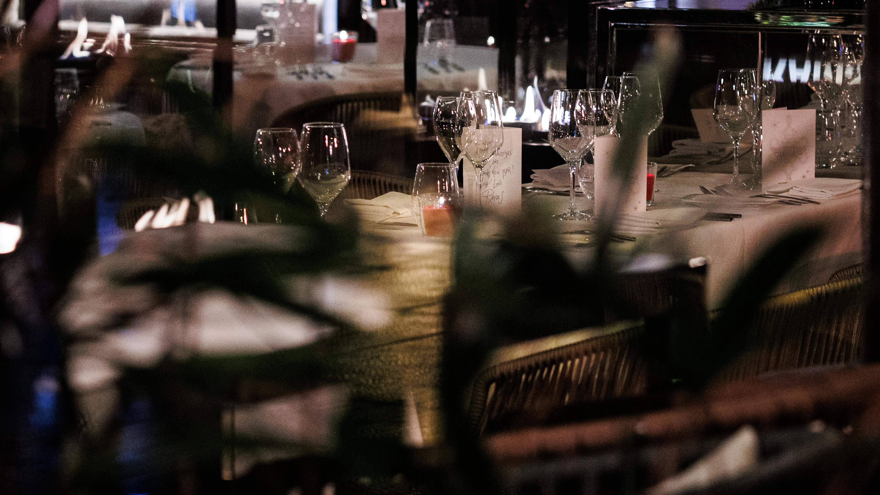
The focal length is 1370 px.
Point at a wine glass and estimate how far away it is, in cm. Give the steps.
Location: (571, 138)
Edge pixels: (570, 90), (573, 219)
Size in the image = √((573 − 570)² + (219 − 90)²) = 129 px
Physical size ≈ 21.9 cm
Depth = focal length × physical size ÷ size in the image = 1370 × 21.9 ÷ 129 = 232.6 cm
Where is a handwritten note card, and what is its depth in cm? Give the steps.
Location: (499, 177)
Edge pixels: (486, 209), (518, 128)
Size in the image = √((518 − 486)² + (209 − 128)²) = 87 px
Physical size ≈ 13.8 cm
Depth = focal length × physical size ÷ size in the image = 1370 × 13.8 ÷ 87 = 217.3 cm
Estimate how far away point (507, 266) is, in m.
1.028
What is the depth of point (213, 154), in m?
1.019
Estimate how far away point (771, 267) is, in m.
1.025
